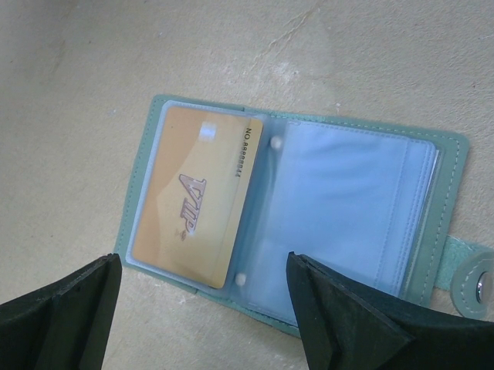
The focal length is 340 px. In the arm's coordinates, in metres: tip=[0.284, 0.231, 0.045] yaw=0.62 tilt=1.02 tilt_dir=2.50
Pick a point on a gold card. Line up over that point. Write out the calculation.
Gold card: at (187, 227)
Going straight down, the gripper lands at: (220, 270)
Offset right in the picture ≈ -0.017 m
Offset up in the picture ≈ 0.022 m
Picture right, in the arm's axes = (cos(yaw), sin(yaw)) = (cos(0.62), sin(0.62)) = (0.814, 0.581)
Picture up, in the arm's axes = (-sin(yaw), cos(yaw)) = (-0.581, 0.814)
Move = offset right · picture right + offset up · picture up = -0.017 · (0.814, 0.581) + 0.022 · (-0.581, 0.814) = (-0.027, 0.008) m
Goal = tip + move = (0.284, 0.231) + (-0.027, 0.008) = (0.257, 0.239) m
Distance to move = √((-0.027)² + 0.008²) = 0.028 m
Lined up already (within 0.02 m)? 0.028 ≥ 0.02, so no
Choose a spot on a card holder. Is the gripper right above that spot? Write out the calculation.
Card holder: at (350, 196)
Going straight down, the gripper lands at: (220, 270)
Offset right in the picture ≈ 0.061 m
Offset up in the picture ≈ 0.032 m
Picture right, in the arm's axes = (cos(yaw), sin(yaw)) = (cos(0.62), sin(0.62)) = (0.814, 0.581)
Picture up, in the arm's axes = (-sin(yaw), cos(yaw)) = (-0.581, 0.814)
Move = offset right · picture right + offset up · picture up = 0.061 · (0.814, 0.581) + 0.032 · (-0.581, 0.814) = (0.031, 0.061) m
Goal = tip + move = (0.284, 0.231) + (0.031, 0.061) = (0.315, 0.292) m
Distance to move = √(0.031² + 0.061²) = 0.068 m
Lined up (within 0.02 m)? 0.068 ≥ 0.02, so no
